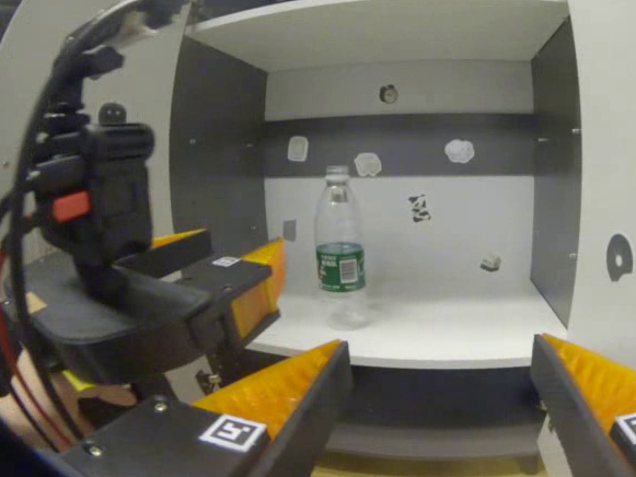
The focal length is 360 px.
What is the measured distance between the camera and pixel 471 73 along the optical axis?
493 mm

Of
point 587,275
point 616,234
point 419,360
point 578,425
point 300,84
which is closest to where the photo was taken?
point 578,425

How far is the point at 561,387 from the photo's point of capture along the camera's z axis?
89mm

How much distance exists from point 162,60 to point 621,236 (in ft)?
1.690

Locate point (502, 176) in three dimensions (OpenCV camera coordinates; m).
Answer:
(0.302, -0.115, 0.509)

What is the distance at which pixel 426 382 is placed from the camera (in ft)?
1.893

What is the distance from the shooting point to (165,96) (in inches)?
14.63

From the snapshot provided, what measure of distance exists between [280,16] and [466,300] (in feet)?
1.691

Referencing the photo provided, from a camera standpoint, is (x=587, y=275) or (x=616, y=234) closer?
(x=616, y=234)

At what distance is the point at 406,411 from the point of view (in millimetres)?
515

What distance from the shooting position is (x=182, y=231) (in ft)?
1.460

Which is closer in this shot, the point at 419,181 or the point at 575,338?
the point at 575,338

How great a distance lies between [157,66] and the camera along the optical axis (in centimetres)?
33.9

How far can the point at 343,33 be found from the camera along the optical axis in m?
0.413

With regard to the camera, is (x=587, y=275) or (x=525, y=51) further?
(x=525, y=51)

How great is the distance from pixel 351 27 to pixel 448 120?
0.808ft

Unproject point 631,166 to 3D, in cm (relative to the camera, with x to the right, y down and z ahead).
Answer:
(21.6, -5.4, 16.8)

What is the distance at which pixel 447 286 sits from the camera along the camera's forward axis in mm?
546

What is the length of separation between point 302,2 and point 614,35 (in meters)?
0.337

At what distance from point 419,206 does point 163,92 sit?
0.444 meters

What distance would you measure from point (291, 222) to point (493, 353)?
17.09 inches

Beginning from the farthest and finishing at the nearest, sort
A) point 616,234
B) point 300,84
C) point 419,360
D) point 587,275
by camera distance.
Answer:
point 300,84 → point 419,360 → point 587,275 → point 616,234

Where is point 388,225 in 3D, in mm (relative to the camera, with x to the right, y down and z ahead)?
(120, -24, 592)
